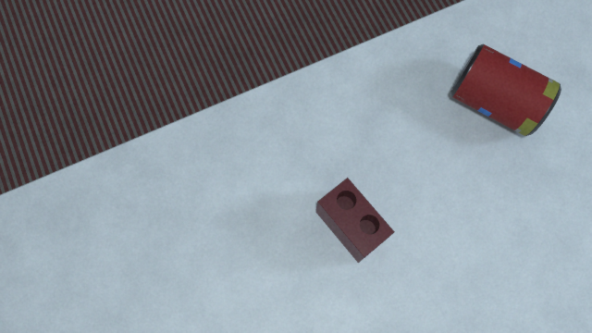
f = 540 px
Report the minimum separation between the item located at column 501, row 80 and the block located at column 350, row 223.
about 178 millimetres
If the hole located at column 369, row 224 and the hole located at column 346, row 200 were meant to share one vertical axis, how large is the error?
about 37 millimetres
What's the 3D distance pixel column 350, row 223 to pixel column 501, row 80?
about 249 millimetres
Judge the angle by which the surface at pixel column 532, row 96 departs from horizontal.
about 17°
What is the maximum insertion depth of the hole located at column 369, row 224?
about 34 millimetres
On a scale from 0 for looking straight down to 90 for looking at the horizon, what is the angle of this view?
about 16°
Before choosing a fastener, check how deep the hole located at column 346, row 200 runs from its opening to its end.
about 30 millimetres
